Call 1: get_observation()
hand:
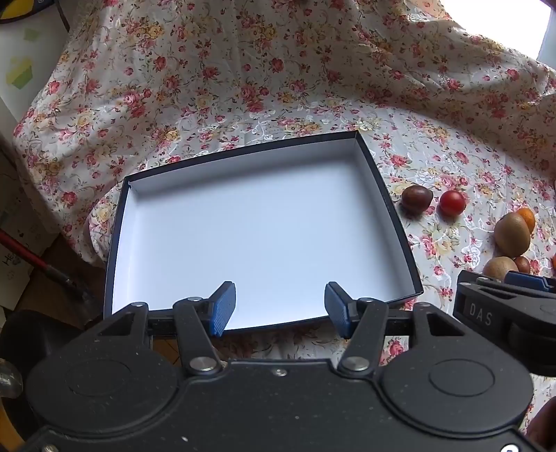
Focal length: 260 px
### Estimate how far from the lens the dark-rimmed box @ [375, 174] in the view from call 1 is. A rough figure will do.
about 277 mm

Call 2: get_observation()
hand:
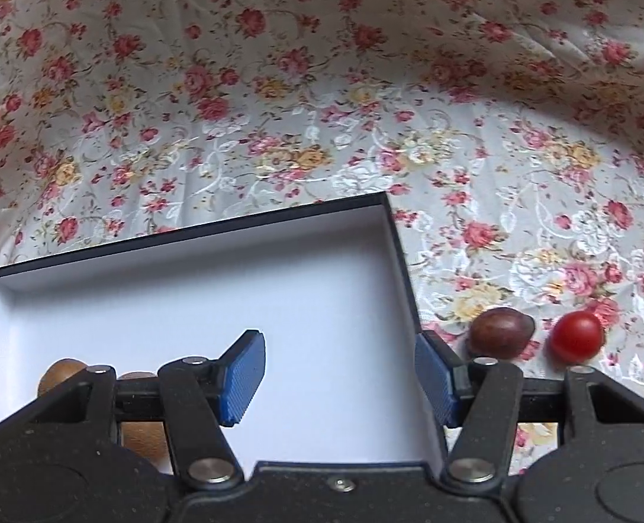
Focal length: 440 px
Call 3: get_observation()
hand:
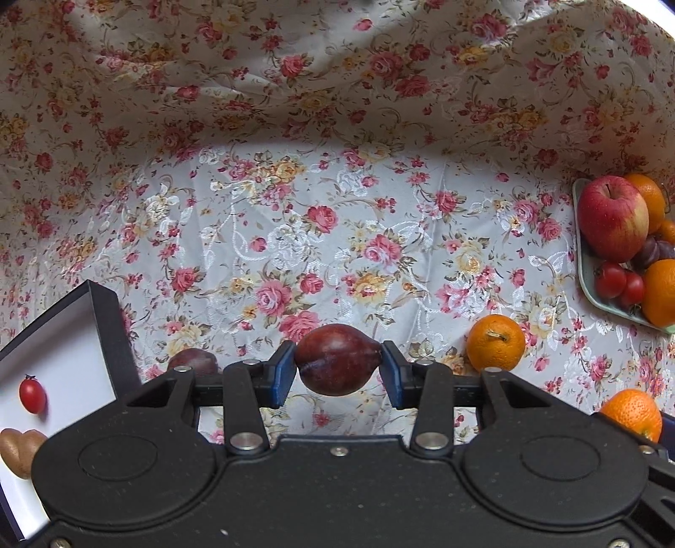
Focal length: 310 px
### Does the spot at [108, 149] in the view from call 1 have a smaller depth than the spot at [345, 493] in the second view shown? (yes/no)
no

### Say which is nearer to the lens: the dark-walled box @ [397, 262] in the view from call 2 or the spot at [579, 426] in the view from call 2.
the spot at [579, 426] in the view from call 2

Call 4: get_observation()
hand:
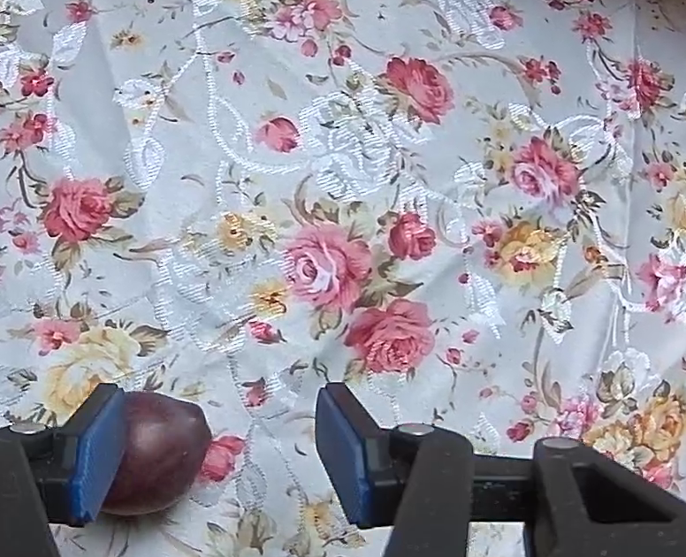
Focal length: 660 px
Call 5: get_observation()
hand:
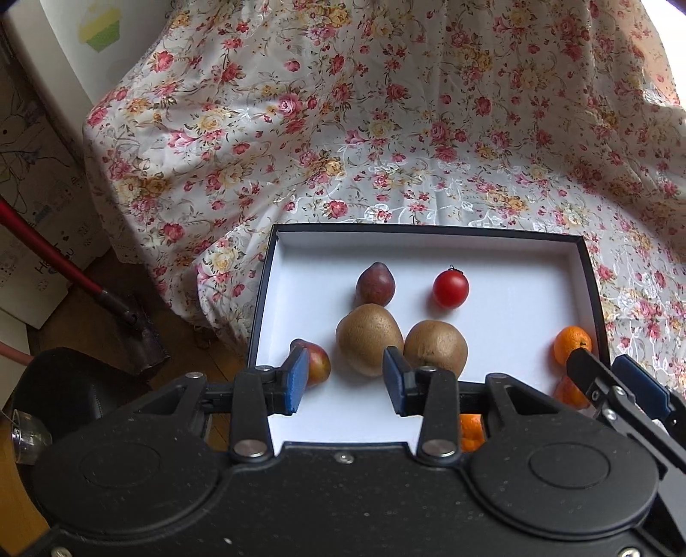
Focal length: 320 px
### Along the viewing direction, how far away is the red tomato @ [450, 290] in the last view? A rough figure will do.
about 271 mm

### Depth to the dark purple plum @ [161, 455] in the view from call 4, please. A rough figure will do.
about 164 mm

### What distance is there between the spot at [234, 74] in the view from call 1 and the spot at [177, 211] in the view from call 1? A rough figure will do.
about 264 mm

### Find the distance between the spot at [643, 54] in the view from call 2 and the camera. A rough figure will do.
about 261 mm

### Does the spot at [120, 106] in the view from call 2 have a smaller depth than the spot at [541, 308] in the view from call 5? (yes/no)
no

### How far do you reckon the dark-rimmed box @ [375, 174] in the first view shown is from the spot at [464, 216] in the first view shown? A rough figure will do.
about 144 mm

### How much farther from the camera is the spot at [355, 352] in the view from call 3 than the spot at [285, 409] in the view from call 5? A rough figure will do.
32 mm

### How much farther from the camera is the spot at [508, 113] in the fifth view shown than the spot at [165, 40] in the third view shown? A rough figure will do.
159 mm

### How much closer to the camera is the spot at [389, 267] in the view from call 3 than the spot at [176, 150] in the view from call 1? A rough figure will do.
153 mm

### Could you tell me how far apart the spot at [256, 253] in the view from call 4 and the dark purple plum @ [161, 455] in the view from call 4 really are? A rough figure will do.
about 71 mm

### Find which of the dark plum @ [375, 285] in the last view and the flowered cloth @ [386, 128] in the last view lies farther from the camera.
the flowered cloth

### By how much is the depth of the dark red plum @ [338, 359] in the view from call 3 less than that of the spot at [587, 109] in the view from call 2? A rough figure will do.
207 mm

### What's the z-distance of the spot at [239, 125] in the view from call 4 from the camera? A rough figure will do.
about 213 mm

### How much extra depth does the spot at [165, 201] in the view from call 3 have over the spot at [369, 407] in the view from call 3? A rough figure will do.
about 66 mm

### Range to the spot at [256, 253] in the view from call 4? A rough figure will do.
about 205 mm

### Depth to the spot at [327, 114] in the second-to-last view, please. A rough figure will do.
about 220 mm

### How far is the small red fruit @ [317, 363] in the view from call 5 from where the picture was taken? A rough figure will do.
about 254 mm

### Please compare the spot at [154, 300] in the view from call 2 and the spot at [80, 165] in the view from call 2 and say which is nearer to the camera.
the spot at [154, 300] in the view from call 2

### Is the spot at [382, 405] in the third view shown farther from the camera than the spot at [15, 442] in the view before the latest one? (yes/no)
yes

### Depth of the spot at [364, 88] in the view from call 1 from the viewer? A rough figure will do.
about 418 mm

